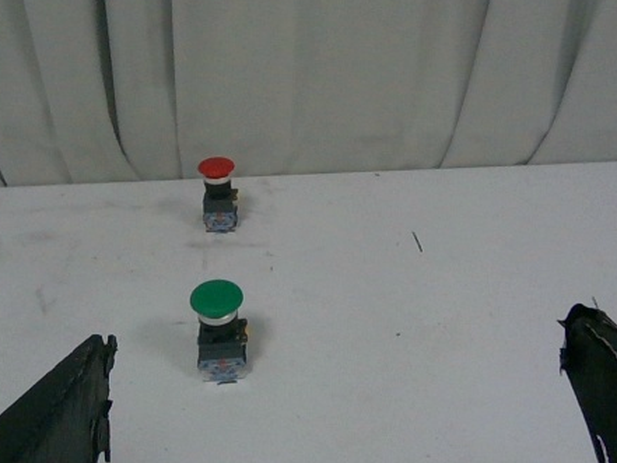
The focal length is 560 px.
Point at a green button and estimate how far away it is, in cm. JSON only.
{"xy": [216, 300], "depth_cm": 41.7}
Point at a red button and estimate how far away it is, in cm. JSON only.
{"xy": [216, 167], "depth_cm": 61.5}
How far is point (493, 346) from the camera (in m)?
0.48
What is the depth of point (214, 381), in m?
0.45
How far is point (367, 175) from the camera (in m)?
0.75
